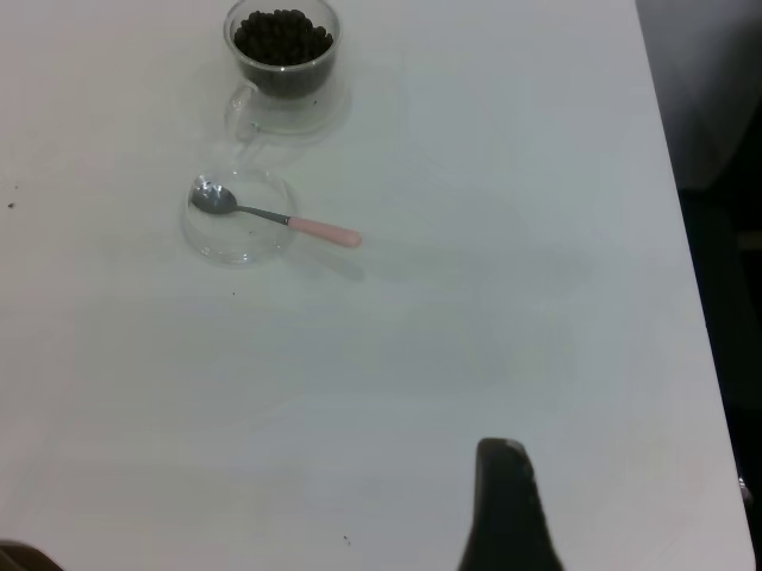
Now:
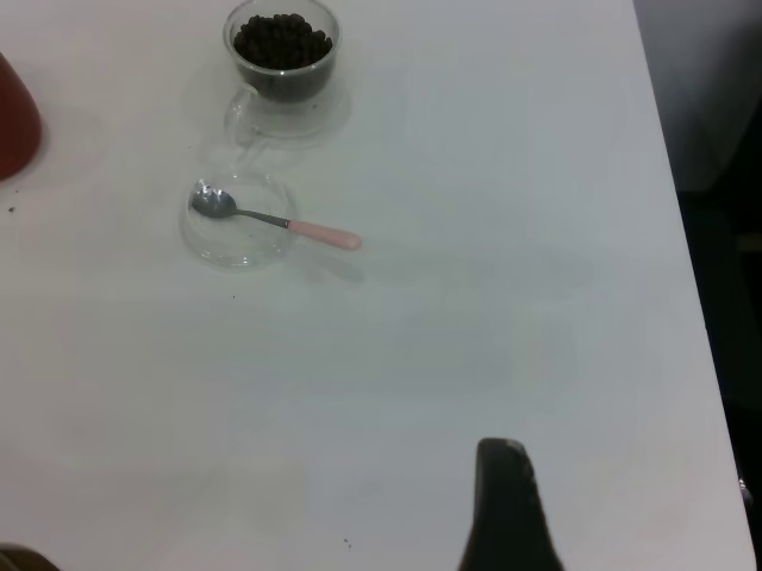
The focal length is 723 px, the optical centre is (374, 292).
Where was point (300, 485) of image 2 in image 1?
[299, 483]
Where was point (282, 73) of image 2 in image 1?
[283, 69]
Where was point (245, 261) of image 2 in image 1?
[245, 257]
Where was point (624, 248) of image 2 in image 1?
[625, 246]
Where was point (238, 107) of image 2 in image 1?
[239, 103]
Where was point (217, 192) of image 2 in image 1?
[217, 188]
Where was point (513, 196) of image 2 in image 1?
[514, 194]
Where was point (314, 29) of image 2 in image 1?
[315, 25]
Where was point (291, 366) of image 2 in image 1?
[290, 364]
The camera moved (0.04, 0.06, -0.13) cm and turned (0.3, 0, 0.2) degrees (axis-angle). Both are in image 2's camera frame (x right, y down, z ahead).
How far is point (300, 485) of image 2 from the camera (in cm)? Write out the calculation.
Same point in image 1: (299, 483)
Lens distortion: small
With the camera's turn undone = (299, 483) rotated by (-0.3, 0, -0.2) degrees = (300, 487)
Disparity in y = 487 − 485 = 2 px, too small to triangulate
Depth ≈ 45.0 cm
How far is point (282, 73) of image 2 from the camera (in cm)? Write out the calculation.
Same point in image 1: (283, 69)
Lens distortion: small
With the camera's turn undone = (283, 69) rotated by (-0.3, 0, -0.2) degrees = (282, 73)
Disparity in x = 282 − 282 = 0 px, too small to triangulate
Depth ≈ 53.4 cm
